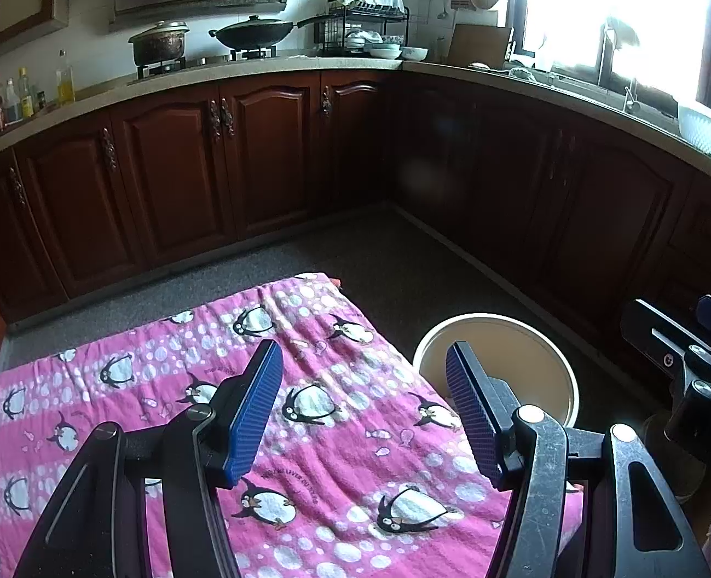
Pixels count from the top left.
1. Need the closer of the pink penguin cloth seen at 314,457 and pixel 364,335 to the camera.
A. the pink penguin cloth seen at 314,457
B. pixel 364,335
A
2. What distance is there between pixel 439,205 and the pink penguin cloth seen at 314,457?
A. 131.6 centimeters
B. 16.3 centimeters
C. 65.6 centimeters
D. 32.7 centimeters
A
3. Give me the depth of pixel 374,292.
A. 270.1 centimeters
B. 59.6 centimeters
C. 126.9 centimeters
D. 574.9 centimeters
C
